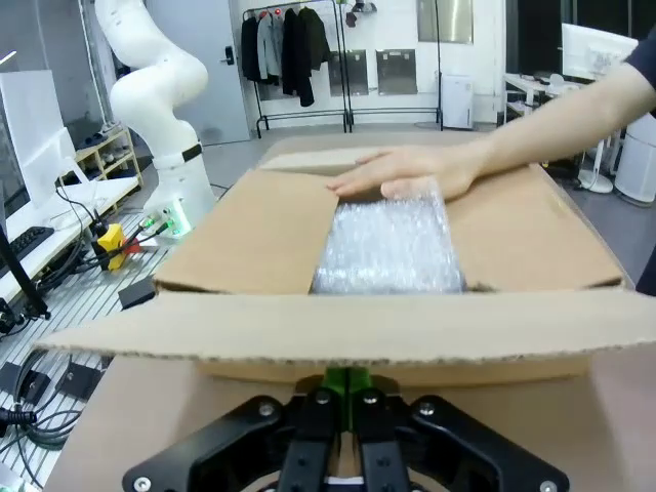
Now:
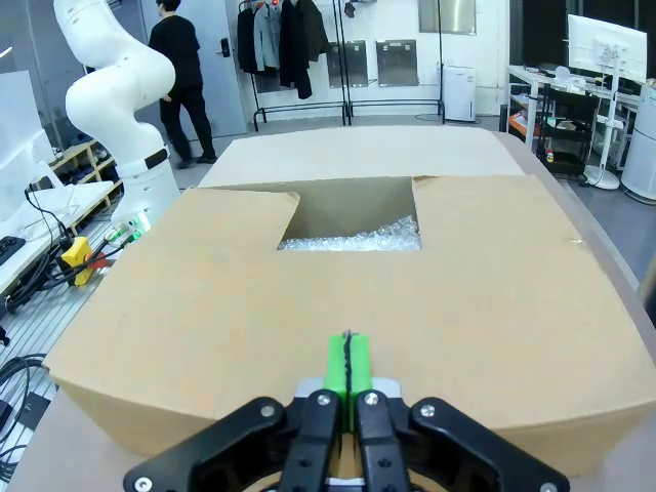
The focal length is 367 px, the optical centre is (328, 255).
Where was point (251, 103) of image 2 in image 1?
[254, 110]
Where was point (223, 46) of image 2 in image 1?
[228, 54]
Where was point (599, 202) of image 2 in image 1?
[592, 205]
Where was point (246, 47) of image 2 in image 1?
[250, 55]
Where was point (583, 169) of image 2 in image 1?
[577, 174]
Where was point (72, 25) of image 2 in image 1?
[114, 26]
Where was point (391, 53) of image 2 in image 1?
[390, 62]
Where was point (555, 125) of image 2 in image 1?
hidden
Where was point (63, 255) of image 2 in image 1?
[99, 240]
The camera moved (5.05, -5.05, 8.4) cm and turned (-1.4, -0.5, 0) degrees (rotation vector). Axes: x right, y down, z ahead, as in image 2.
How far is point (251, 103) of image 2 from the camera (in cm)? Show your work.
Match in image 1: (254, 110)
Lens distortion: too large to triangulate
Estimated depth ≈ 382.5 cm
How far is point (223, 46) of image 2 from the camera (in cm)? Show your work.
Match in image 1: (228, 54)
Lens distortion: too large to triangulate
Estimated depth ≈ 320.1 cm
